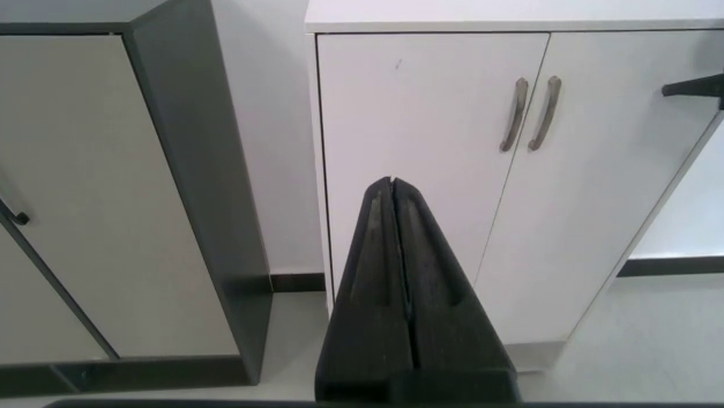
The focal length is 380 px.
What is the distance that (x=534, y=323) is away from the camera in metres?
0.716

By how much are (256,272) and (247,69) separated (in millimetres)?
434

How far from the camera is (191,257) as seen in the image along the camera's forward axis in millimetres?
560

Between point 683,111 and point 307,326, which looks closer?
point 683,111

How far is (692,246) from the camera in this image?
99.5 cm

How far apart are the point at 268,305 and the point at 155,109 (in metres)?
0.628

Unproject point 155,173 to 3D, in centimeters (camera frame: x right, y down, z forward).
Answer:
(-26.1, -3.8, 47.0)

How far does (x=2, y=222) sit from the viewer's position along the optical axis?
0.499 metres

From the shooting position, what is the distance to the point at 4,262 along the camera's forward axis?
54.3 centimetres

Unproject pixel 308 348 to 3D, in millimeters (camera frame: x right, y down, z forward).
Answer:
(-127, 344, 885)

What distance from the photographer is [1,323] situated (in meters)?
0.625

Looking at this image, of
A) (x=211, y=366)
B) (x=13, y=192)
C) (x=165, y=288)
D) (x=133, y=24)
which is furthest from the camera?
(x=211, y=366)

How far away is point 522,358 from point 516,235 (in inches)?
14.96

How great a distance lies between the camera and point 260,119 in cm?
71.2

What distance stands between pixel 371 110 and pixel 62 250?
490mm

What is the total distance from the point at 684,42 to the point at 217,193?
2.091ft

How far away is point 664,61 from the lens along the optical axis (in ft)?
1.349

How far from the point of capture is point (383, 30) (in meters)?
0.379

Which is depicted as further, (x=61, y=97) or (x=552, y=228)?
(x=552, y=228)

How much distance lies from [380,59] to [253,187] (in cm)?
49.4

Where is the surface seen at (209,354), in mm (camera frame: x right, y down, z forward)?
(-297, 293, 721)

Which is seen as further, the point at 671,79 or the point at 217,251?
the point at 217,251

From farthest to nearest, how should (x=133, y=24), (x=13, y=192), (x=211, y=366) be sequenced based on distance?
(x=211, y=366), (x=13, y=192), (x=133, y=24)
